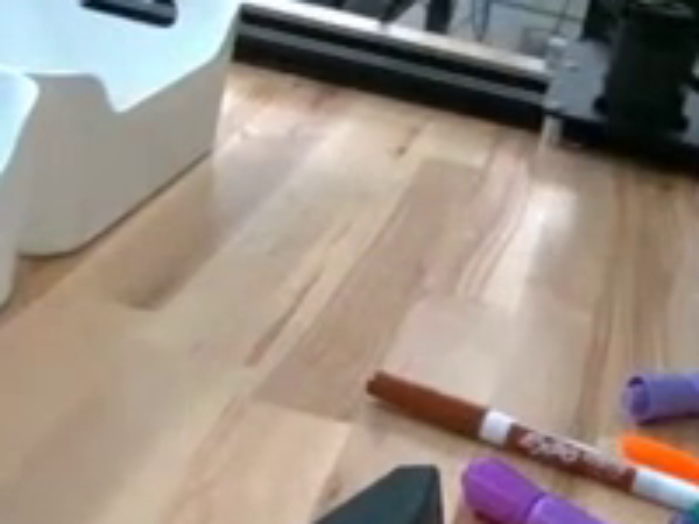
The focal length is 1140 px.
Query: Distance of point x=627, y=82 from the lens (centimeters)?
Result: I'd say 71.4 centimeters.
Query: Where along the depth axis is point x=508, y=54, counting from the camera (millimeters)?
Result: Approximately 835 millimeters.
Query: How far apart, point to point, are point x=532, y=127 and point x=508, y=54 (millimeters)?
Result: It's about 105 millimeters.
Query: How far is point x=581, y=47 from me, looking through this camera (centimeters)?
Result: Maybe 81.3 centimeters.
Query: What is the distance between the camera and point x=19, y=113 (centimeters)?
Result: Somewhere near 43.4 centimeters.
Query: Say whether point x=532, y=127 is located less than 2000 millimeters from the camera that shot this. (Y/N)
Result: Y
